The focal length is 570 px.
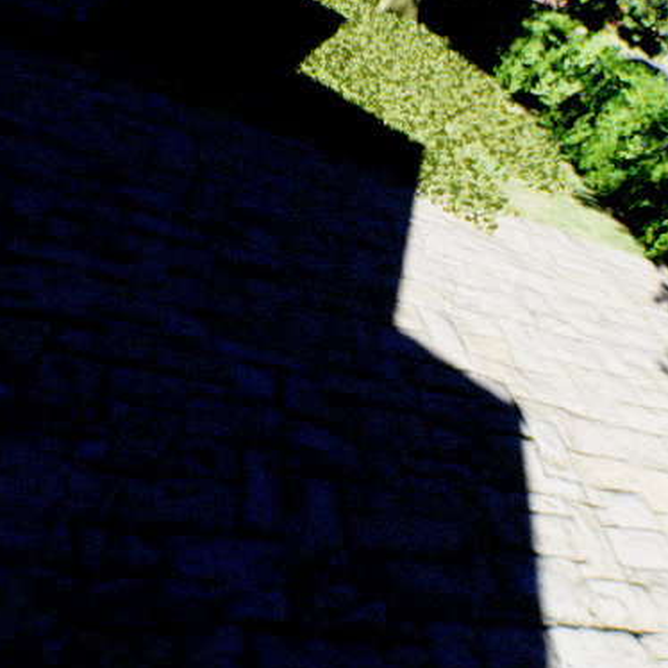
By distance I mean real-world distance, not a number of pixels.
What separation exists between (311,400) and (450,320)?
174 centimetres

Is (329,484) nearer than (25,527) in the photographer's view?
No

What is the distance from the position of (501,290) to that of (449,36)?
40.4 ft

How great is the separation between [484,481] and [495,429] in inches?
19.4

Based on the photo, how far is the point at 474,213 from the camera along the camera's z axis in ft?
21.3

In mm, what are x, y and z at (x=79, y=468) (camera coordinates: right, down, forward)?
(-1138, 588, 2617)

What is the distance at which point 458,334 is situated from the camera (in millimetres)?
4614

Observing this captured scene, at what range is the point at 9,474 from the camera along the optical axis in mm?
2478

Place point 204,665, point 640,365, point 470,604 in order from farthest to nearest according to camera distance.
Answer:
1. point 640,365
2. point 470,604
3. point 204,665

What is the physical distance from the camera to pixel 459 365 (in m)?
4.33

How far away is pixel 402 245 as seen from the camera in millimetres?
5311

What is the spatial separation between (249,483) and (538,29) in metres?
11.9

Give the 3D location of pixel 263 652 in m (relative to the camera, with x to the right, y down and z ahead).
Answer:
(-0.28, 1.25, 2.42)

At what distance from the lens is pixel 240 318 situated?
372cm

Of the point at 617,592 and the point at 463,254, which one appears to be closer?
the point at 617,592

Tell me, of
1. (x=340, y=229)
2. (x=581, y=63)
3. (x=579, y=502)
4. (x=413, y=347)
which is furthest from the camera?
(x=581, y=63)

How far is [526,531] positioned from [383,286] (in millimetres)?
2085

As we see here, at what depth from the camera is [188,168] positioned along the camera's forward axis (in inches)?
187

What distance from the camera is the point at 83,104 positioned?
482 cm

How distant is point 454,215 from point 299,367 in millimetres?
3436

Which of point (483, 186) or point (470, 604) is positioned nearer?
point (470, 604)

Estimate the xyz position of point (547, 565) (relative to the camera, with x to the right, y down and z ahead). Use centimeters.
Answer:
(118, 126, 333)

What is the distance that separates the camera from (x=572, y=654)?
3001 mm
